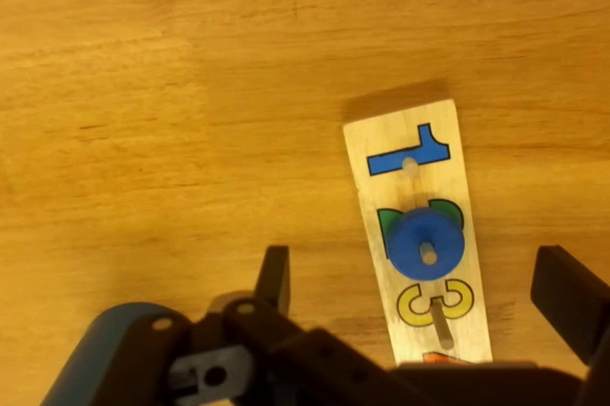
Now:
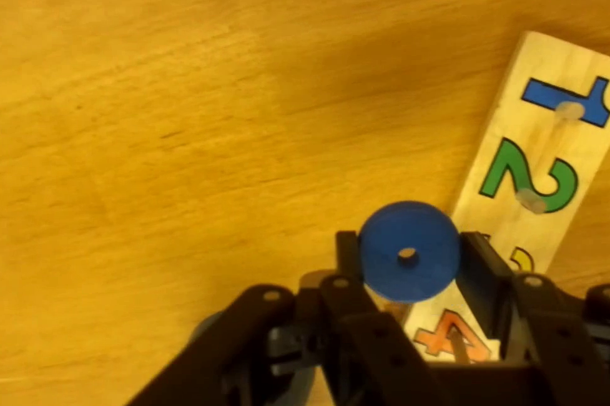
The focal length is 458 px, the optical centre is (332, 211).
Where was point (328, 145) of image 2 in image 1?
[248, 160]
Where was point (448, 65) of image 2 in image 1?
[368, 104]
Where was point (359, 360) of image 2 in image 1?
on the gripper
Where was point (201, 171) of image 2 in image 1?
[118, 167]
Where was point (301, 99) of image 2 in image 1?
[226, 113]
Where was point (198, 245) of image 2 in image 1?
[108, 238]
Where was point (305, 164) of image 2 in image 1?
[224, 175]
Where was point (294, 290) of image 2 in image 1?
[200, 292]
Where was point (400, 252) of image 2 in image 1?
moved
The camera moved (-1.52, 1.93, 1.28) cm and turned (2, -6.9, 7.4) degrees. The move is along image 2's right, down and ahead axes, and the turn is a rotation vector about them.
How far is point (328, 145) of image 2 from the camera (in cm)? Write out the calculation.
Same point in image 1: (248, 160)
Lens distortion: small
Corrected for the turn = (248, 160) rotated by (-2, 6.9, -7.4) degrees = (299, 184)
Disparity in y = 184 - 145 = 39 px
Pixels from centre = 184 - 211 = -27 px
Depth = (focal length * move down - pixels from centre * move ahead) / disparity = (458 * 1.93 - (-27) * 1.28) / 39 = (883.94 - (-34.56)) / 39 = 918.5 / 39 = 23.6 cm
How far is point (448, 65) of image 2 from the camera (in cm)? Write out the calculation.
Same point in image 1: (368, 104)
Lens distortion: small
Corrected for the turn = (368, 104) rotated by (-2, 6.9, -7.4) degrees = (410, 112)
Disparity in y = 112 - 65 = 47 px
Pixels from centre = 112 - 211 = -99 px
Depth = (focal length * move down - pixels from centre * move ahead) / disparity = (458 * 1.93 - (-99) * 1.28) / 47 = (883.94 - (-126.72)) / 47 = 1010.66 / 47 = 21.5 cm
